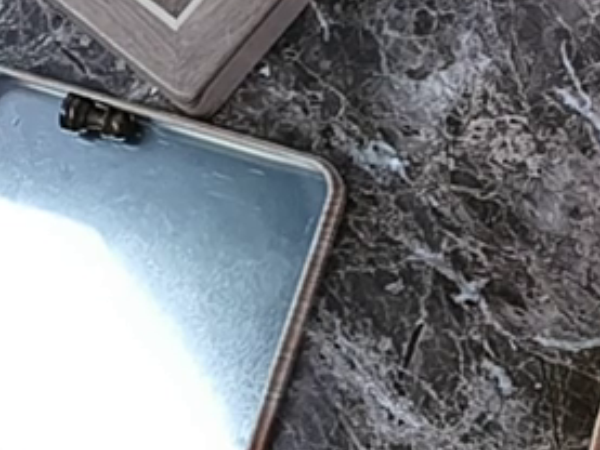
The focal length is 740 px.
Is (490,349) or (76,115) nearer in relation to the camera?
(490,349)

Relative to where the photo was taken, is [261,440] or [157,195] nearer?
[261,440]

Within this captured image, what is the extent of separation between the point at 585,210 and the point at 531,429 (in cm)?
7.9

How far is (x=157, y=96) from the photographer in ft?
0.928

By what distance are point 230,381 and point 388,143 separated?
4.05 inches

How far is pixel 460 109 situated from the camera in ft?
0.863

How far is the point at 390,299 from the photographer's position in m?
0.259

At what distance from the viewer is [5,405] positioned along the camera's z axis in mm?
277

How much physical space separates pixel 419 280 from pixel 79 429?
0.140m

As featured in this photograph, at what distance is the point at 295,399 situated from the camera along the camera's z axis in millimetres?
260

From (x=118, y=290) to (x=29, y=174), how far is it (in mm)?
62

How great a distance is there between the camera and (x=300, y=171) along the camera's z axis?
0.267 metres

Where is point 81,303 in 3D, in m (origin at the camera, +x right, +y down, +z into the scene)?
(-0.084, 0.031, 0.276)

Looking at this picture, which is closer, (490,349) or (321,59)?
(490,349)

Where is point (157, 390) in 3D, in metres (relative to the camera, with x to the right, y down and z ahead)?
(-0.053, 0.062, 0.267)

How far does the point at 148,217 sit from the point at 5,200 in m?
0.064

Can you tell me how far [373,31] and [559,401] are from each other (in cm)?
15.1

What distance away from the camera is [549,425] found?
0.802 ft

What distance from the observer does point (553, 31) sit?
0.260 meters

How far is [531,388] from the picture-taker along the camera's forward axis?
24.7 cm

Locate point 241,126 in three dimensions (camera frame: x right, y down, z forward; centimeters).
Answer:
(-2.2, -3.7, 27.6)
